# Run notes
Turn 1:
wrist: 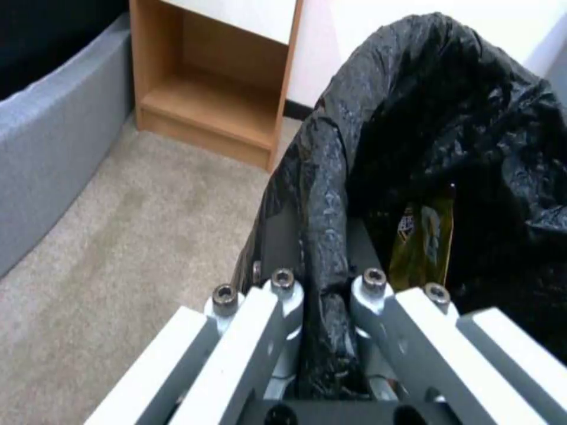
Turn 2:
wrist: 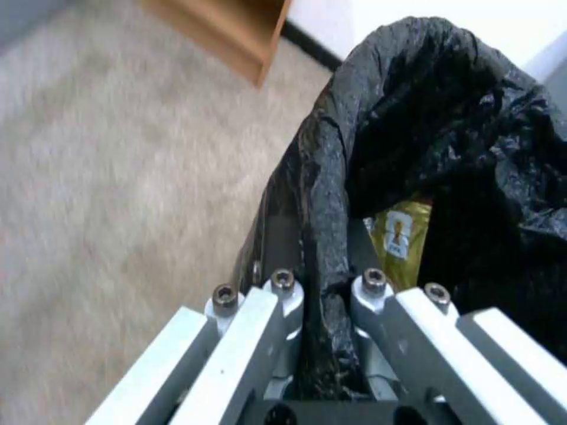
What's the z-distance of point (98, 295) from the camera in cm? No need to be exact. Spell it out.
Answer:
thirty-six centimetres
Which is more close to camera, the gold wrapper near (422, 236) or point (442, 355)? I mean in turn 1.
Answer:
point (442, 355)
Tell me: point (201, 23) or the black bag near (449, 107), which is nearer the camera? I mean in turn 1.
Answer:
the black bag near (449, 107)
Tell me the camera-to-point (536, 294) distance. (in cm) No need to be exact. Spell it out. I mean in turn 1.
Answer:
eighteen centimetres
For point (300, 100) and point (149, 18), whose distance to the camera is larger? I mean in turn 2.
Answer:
point (300, 100)
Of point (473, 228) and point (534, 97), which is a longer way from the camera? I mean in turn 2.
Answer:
point (473, 228)
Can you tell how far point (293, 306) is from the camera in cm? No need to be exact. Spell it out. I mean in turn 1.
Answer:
nine centimetres
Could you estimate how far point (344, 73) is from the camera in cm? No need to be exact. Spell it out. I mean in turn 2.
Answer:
fourteen centimetres
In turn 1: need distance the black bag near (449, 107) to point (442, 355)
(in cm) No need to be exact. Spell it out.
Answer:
fifteen centimetres
